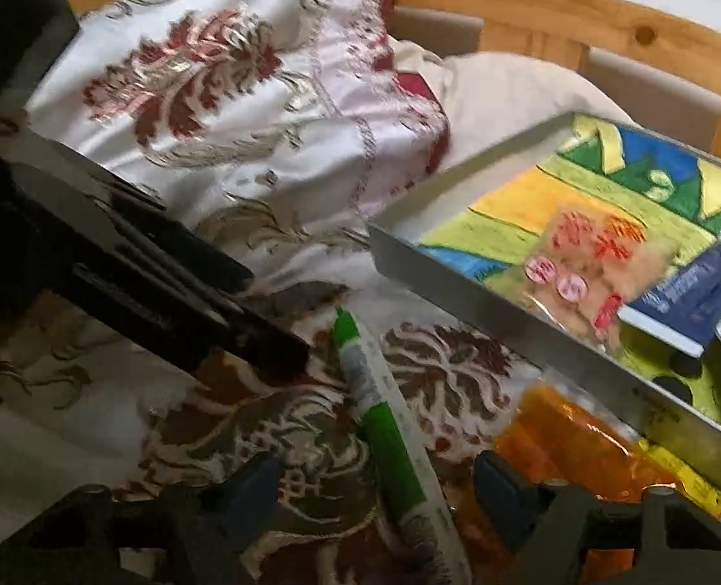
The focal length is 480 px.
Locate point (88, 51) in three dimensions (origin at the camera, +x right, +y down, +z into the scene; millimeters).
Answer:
(-228, -211, 322)

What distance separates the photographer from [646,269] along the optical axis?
0.222 m

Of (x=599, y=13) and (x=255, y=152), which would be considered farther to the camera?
(x=599, y=13)

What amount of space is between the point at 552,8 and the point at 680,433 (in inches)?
15.89

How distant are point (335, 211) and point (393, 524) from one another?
0.777ft

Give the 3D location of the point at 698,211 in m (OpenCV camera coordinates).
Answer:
(0.255, -0.069, 0.297)

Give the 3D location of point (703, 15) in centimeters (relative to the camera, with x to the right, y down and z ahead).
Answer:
(31.6, -27.7, 31.1)

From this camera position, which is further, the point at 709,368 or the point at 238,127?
the point at 238,127

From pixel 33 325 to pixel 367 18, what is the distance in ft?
1.405

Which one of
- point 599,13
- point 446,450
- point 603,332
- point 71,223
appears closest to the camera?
point 71,223

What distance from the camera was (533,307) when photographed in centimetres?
22.0

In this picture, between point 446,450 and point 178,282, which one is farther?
point 446,450

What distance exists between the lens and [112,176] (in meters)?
0.209

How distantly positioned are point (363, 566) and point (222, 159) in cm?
24.9

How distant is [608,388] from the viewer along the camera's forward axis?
18.4cm

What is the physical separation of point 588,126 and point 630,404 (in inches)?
11.46

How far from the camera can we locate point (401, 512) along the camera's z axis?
14.5 centimetres

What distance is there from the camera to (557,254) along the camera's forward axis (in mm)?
235

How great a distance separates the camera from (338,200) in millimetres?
336

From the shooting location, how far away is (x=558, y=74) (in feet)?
1.264

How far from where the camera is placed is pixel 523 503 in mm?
95

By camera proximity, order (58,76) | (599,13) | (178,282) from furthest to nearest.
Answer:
1. (599,13)
2. (58,76)
3. (178,282)

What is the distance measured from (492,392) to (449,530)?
0.082m
